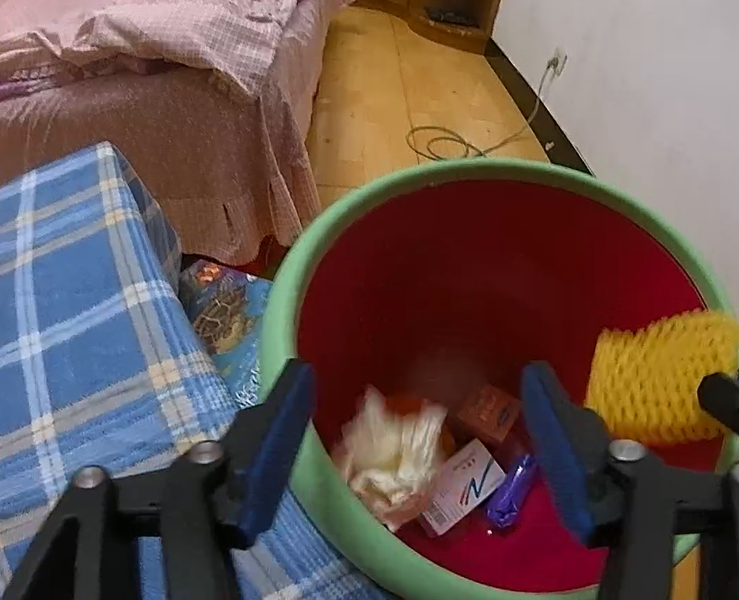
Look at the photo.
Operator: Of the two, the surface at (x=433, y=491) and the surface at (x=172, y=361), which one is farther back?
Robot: the surface at (x=433, y=491)
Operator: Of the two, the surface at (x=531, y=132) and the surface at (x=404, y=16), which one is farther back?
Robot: the surface at (x=404, y=16)
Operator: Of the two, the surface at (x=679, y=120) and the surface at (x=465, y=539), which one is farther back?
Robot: the surface at (x=679, y=120)
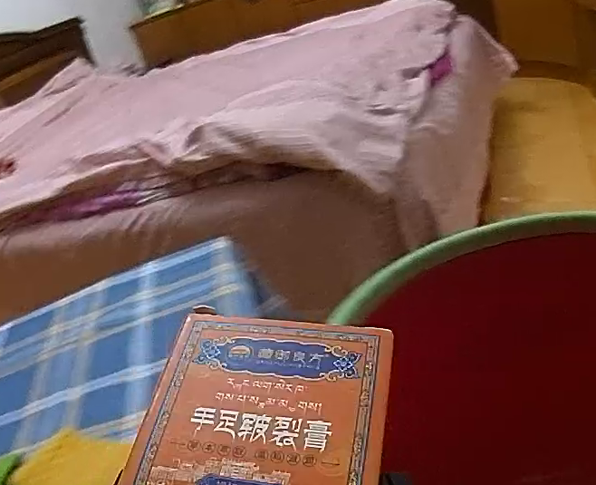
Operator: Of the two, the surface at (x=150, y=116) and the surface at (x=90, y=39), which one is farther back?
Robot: the surface at (x=90, y=39)
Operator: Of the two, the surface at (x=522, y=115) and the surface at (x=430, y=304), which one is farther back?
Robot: the surface at (x=522, y=115)
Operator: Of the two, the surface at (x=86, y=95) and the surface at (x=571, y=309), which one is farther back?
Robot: the surface at (x=86, y=95)
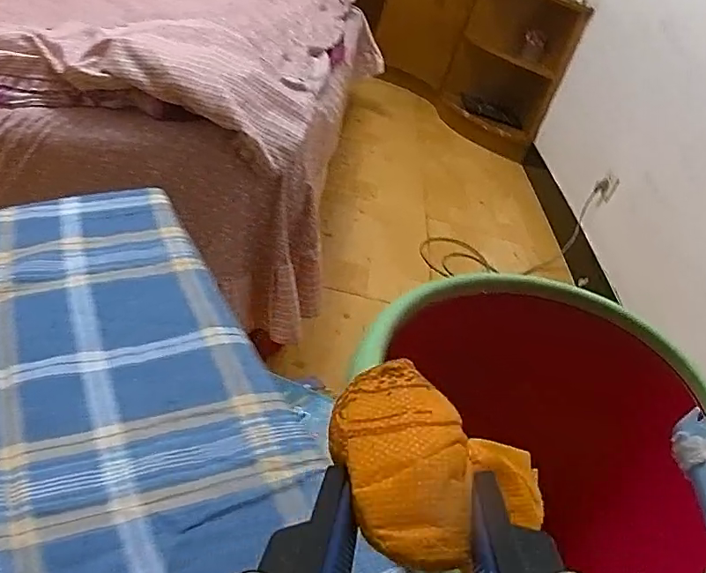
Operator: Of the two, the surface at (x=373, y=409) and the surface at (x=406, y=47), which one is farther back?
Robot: the surface at (x=406, y=47)
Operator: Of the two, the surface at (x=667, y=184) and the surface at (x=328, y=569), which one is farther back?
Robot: the surface at (x=667, y=184)
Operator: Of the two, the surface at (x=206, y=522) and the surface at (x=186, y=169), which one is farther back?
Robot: the surface at (x=186, y=169)
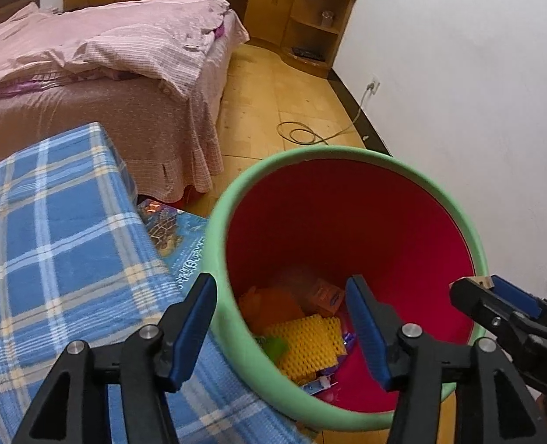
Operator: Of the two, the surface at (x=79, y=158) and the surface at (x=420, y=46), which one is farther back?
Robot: the surface at (x=420, y=46)
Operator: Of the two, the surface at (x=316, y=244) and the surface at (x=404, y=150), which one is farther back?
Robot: the surface at (x=404, y=150)
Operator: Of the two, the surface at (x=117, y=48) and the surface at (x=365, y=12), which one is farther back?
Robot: the surface at (x=365, y=12)
